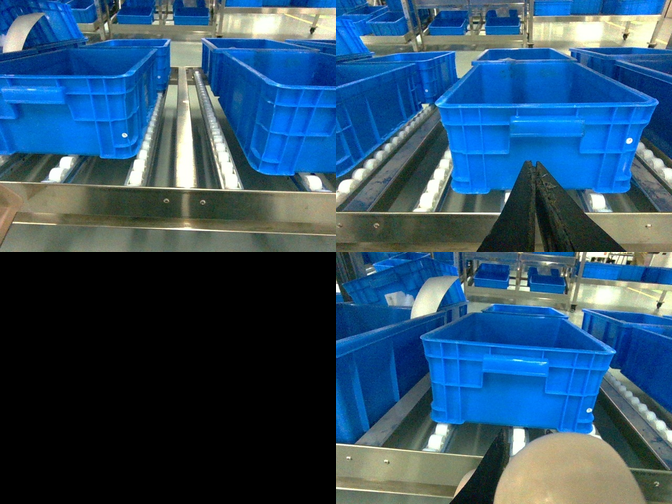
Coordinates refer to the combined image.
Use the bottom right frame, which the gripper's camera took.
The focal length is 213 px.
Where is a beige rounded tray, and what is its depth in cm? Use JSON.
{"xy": [567, 472], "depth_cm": 6.6}
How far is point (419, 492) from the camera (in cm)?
32.7
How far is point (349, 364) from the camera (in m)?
0.302
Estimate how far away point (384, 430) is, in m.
0.350
